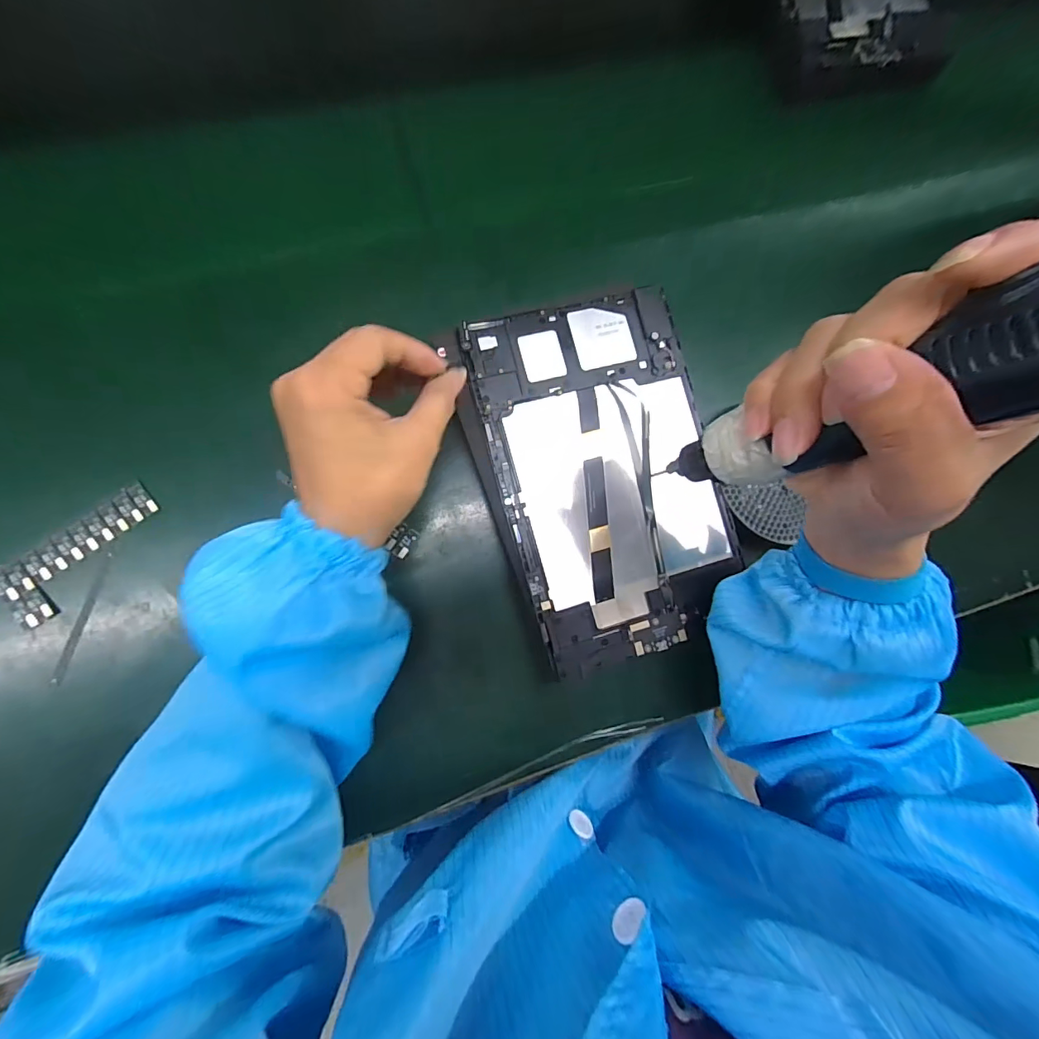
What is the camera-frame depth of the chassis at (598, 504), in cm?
31.1
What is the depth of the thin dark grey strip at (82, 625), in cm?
28.3
